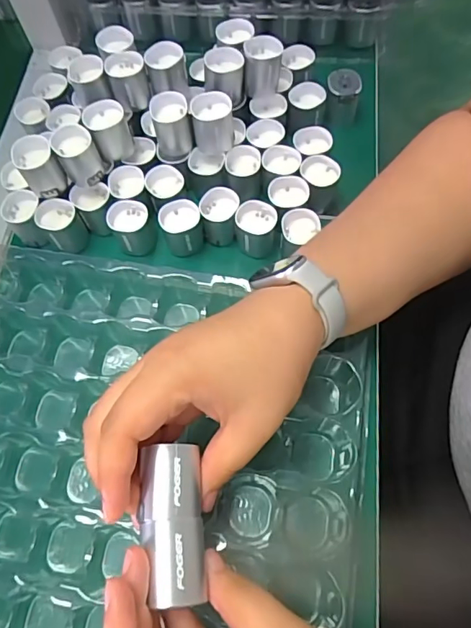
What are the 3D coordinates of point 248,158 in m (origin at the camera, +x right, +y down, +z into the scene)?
(0.011, -0.126, 0.392)

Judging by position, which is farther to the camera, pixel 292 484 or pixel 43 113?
pixel 43 113

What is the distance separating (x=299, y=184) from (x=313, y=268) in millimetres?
128

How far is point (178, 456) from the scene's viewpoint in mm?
240

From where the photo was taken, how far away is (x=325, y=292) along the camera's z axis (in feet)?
0.86

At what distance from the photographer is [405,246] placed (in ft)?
0.94

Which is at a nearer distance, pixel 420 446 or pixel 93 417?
pixel 93 417

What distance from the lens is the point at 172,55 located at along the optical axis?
0.39 m

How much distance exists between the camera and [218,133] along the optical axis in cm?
36.4

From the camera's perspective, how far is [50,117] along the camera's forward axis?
0.41m

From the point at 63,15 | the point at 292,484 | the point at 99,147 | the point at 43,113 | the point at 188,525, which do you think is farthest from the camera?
the point at 63,15

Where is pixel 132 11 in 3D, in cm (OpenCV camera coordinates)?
(-9.6, -28.3, 45.6)

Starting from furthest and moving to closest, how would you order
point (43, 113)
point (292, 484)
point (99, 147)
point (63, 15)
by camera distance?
point (63, 15) > point (43, 113) > point (99, 147) > point (292, 484)

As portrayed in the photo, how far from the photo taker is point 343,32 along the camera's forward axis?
45.6cm

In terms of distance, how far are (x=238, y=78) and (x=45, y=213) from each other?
7.27 inches

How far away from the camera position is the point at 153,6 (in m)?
0.45

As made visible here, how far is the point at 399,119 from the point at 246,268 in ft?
4.17

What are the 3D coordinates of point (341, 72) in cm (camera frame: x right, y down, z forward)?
(8.9, -20.3, 40.9)

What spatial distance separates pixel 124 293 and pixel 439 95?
146.5cm

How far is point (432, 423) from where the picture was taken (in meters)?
0.42

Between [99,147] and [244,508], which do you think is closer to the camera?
[244,508]

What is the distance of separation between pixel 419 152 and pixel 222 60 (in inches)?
6.79

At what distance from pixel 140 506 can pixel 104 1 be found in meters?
0.46
